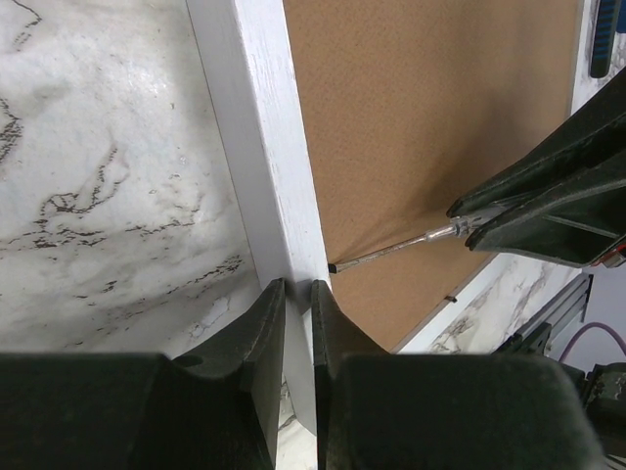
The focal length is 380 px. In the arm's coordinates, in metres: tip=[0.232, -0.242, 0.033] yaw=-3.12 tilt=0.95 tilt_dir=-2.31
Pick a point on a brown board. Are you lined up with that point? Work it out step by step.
Brown board: at (426, 95)
Going straight down, the gripper lands at: (298, 288)
Offset right in the image ≈ 0.093 m
Offset up in the image ≈ 0.079 m
Image right, in the arm's axes = (cos(yaw), sin(yaw)) = (cos(-3.12), sin(-3.12)) = (-1.000, -0.022)
Image up, in the arm's axes = (-sin(yaw), cos(yaw)) = (0.022, -1.000)
Move = offset right × image right + offset up × image up = 0.093 × (-1.000, -0.022) + 0.079 × (0.022, -1.000) = (-0.091, -0.081) m
Target = tip + move = (0.232, -0.242) + (-0.091, -0.081) = (0.141, -0.323) m
Distance to move = √((-0.091)² + (-0.081)²) = 0.122 m
Lined up (within 0.02 m)? 0.122 ≥ 0.02, so no
